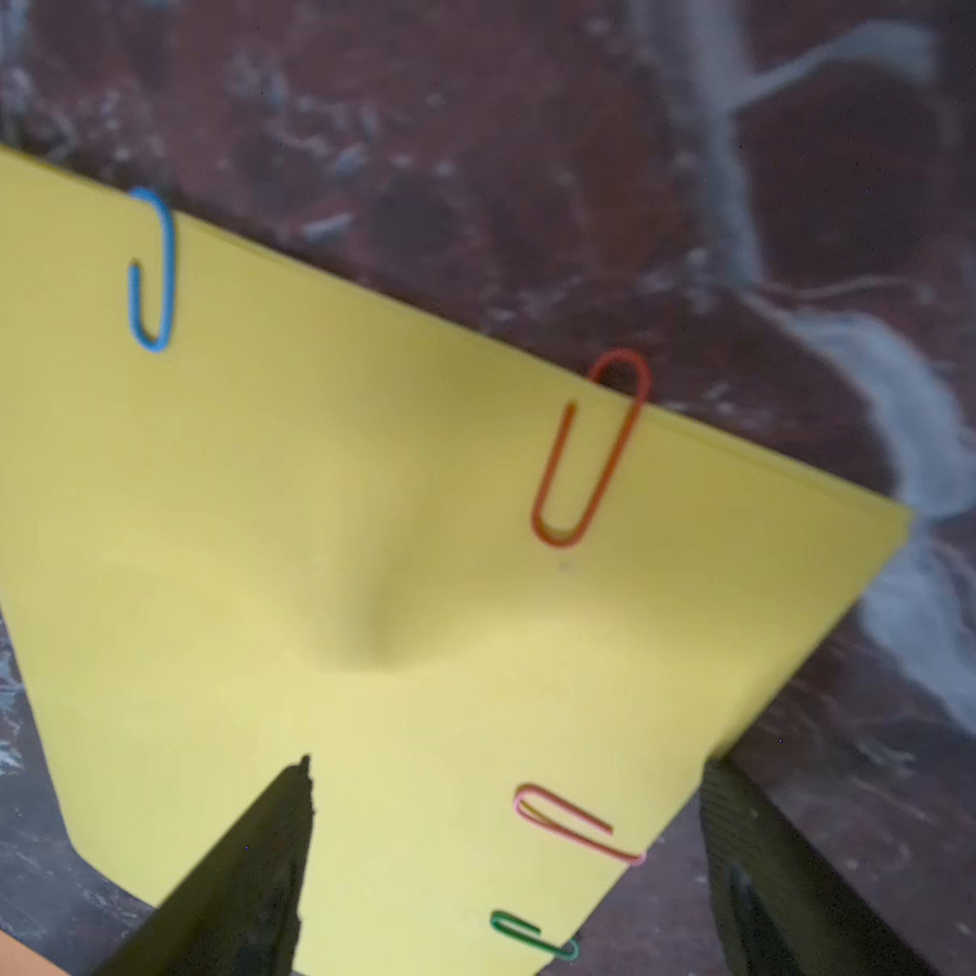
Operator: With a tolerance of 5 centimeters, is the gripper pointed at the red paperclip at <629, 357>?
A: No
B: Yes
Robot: A
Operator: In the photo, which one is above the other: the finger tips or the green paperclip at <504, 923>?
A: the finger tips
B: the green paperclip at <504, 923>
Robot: A
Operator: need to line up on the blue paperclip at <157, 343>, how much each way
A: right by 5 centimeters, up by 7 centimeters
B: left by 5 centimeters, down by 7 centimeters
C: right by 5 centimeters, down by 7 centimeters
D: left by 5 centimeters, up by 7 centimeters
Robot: D
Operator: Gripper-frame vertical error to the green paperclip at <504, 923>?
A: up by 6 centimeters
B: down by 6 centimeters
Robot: B
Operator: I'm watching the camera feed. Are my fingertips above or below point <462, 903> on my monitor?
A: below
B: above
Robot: B
